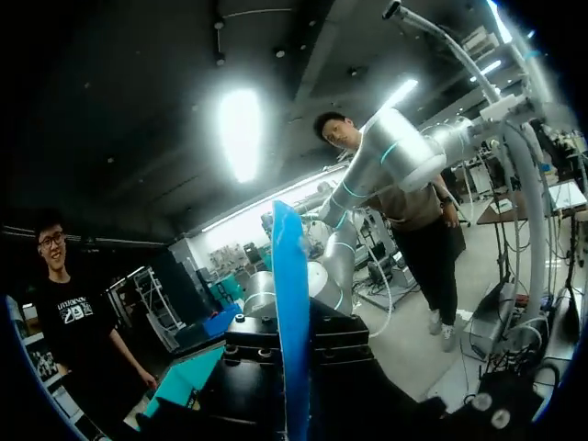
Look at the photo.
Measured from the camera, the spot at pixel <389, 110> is 42.3 centimetres away.
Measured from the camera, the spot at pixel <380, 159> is 46.8 centimetres away.
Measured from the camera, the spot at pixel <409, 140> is 38.8 centimetres away.
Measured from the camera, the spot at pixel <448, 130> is 40.9 centimetres away.
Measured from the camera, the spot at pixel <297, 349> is 7.6 centimetres away.
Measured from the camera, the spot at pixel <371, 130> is 45.3 centimetres away.
